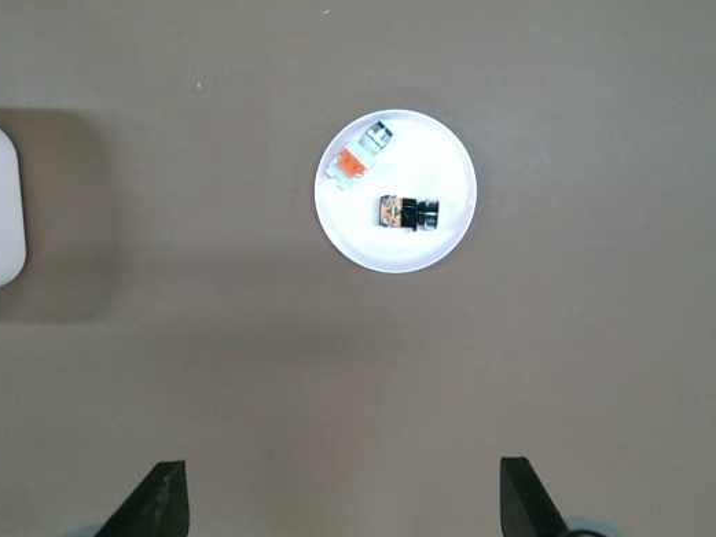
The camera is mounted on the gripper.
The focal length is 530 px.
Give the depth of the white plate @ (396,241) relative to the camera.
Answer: It's 0.629 m away.
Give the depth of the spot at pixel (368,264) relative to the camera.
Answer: It's 0.626 m away.
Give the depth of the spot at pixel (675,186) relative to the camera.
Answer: It's 0.601 m away.
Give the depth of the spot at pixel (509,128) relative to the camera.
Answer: It's 0.605 m away.
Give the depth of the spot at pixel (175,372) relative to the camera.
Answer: It's 0.677 m away.
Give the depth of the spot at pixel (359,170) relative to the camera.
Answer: It's 0.595 m away.
